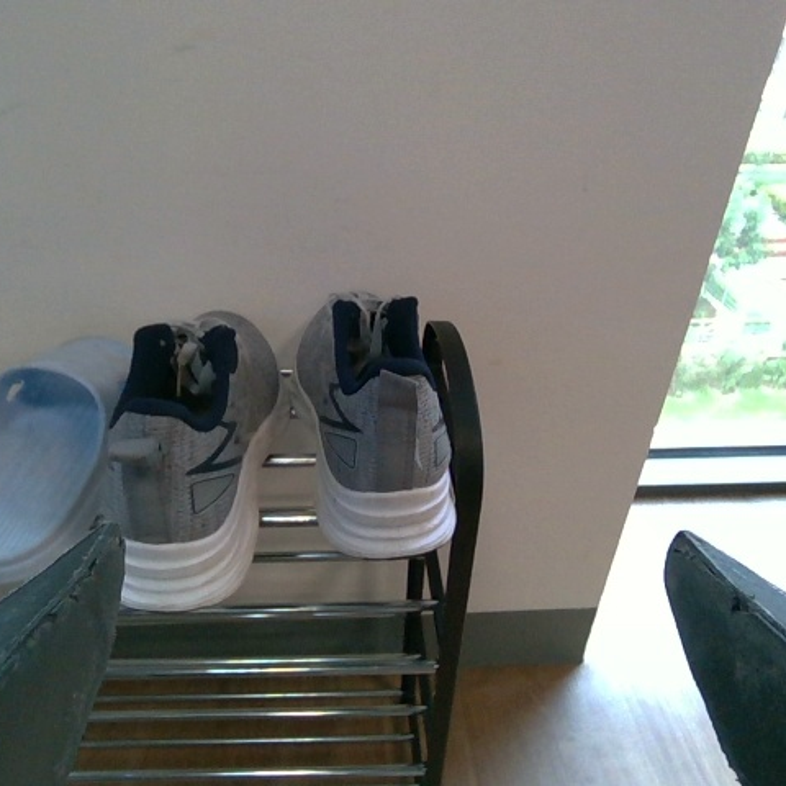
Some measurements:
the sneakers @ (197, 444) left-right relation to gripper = left
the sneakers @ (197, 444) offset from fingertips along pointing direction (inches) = 8
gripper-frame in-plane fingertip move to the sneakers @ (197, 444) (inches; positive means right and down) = -3, 5
